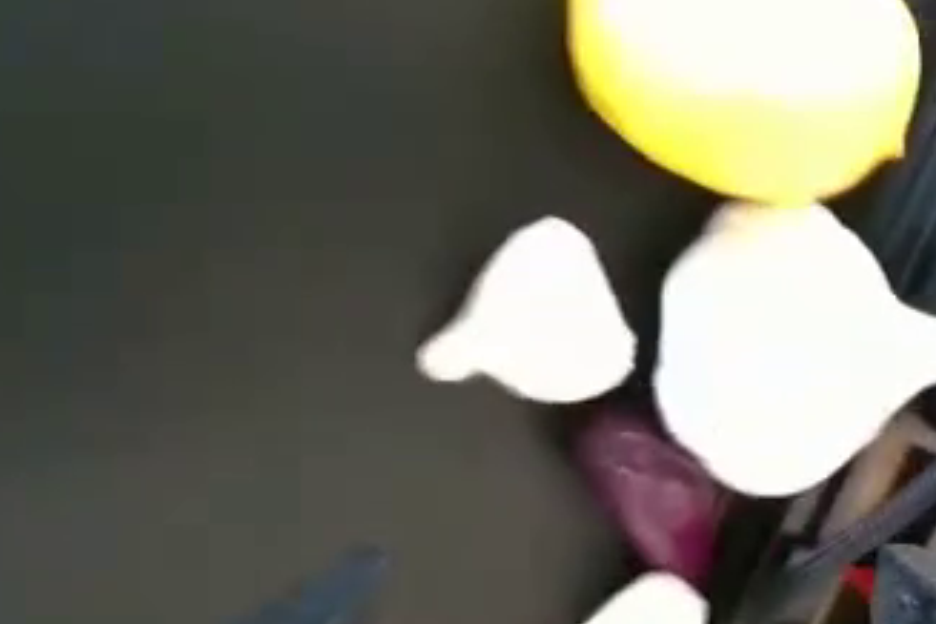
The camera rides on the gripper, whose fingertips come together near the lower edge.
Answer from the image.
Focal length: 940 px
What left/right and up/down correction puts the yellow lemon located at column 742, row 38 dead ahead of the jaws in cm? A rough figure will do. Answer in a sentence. Lining the jaws up with the yellow lemon located at column 742, row 38 requires a translation of 2cm right and 6cm up.
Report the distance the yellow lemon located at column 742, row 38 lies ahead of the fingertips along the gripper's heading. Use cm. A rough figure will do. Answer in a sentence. The axial distance from the jaws to the yellow lemon located at column 742, row 38 is 7cm.
